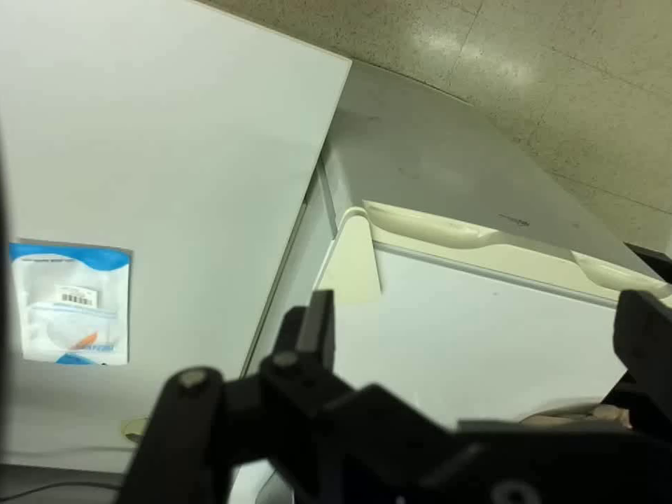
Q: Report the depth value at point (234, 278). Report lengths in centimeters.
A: I'd say 73.3cm.
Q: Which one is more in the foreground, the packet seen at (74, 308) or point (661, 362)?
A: point (661, 362)
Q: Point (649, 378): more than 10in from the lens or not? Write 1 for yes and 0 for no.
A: 0
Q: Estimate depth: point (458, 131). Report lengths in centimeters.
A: Estimated at 104.6cm.
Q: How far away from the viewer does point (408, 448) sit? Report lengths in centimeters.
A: It's about 8.3cm away.
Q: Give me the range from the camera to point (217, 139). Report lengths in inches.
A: 24.2in, roughly.
